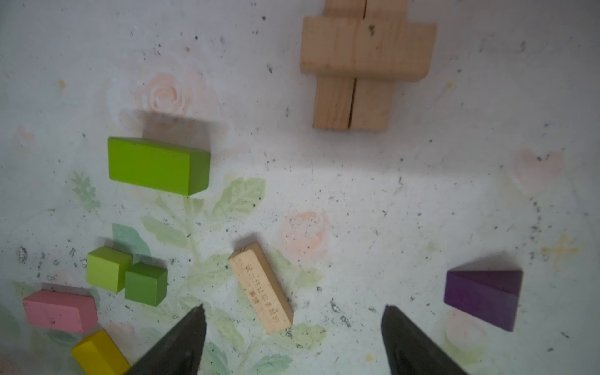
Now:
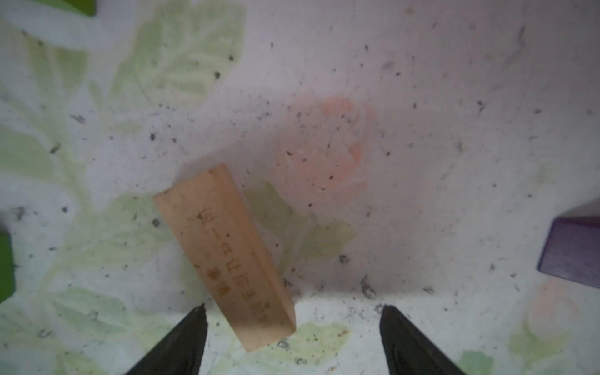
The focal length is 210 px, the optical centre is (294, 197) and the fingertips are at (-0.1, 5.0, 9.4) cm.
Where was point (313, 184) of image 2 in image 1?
[299, 250]
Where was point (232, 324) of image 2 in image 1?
[260, 319]
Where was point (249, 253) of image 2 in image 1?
[268, 284]
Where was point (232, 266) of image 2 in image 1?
[260, 290]
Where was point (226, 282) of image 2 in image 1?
[257, 297]
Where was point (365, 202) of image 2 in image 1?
[327, 259]
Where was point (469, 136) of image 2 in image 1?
[381, 227]
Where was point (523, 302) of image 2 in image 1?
[440, 322]
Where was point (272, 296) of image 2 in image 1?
[279, 306]
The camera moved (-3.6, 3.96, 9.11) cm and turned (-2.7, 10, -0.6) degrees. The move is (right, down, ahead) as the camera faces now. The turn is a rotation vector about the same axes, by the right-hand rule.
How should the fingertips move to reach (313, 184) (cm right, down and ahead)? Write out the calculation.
Match in image 1: (299, 250)
Lens distortion: small, but non-square pixels can throw off triangulation
Estimated depth ≈ 9.1 cm
Right of the camera = (x - centre x) * depth / focal length = (313 - 294) * 9.1 / 210 = 0.8 cm
Down from the camera = (y - centre y) * depth / focal length = (184 - 197) * 9.1 / 210 = -0.6 cm
From the fingertips = (right, down, depth) - fingertips = (0.8, -0.6, 9.1) - (-0.1, 5.0, 9.4) = (0.9, -5.6, -0.3) cm
Would closing now pinch that exact spot? no
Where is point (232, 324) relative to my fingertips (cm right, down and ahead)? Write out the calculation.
Match in image 1: (260, 319)
Lens distortion: small, but non-square pixels can throw off triangulation
Estimated depth ≈ 9.0 cm
Right of the camera ≈ -2.7 cm
Down from the camera ≈ 5.0 cm
From the fingertips = (right, down, depth) - fingertips = (-2.7, 5.0, 9.0) - (-0.1, 5.0, 9.4) = (-2.6, 0.0, -0.4) cm
Would closing now pinch that exact spot? maybe
